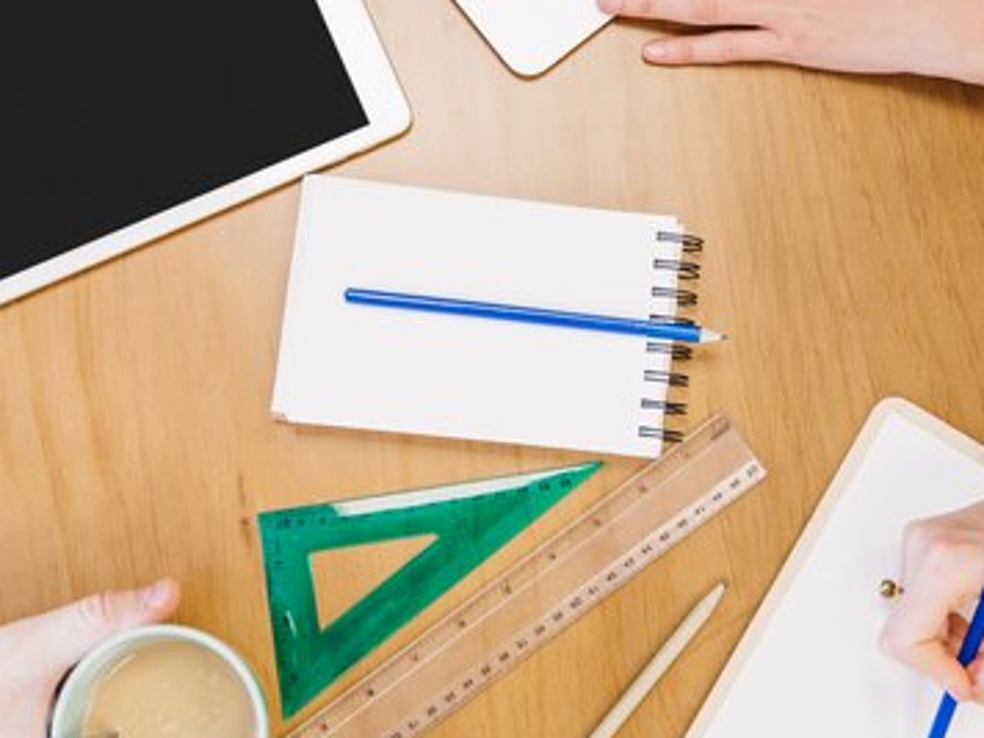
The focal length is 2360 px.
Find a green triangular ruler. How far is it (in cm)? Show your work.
Location: (407, 587)
Opposite edges: (275, 628), (595, 460)
Span in the image = √((595 − 275)² + (628 − 460)²) = 361 px
Physical span ≈ 16.6 cm
Depth = focal length × physical span ÷ span in the image = 2360 × 16.6 ÷ 361 = 108.5 cm
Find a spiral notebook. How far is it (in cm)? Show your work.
Location: (485, 352)
Opposite edges: (286, 302), (684, 346)
Span in the image = √((684 − 286)² + (346 − 302)²) = 400 px
Physical span ≈ 18.3 cm
Depth = focal length × physical span ÷ span in the image = 2360 × 18.3 ÷ 400 = 108.0 cm
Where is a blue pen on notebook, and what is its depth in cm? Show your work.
Location: (534, 316)
Opposite edges: (346, 294), (722, 338)
Span in the image = √((722 − 346)² + (338 − 294)²) = 379 px
Physical span ≈ 17.2 cm
Depth = focal length × physical span ÷ span in the image = 2360 × 17.2 ÷ 379 = 107.1 cm
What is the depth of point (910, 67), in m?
1.101
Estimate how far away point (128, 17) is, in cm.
109.2
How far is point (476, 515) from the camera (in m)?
1.085
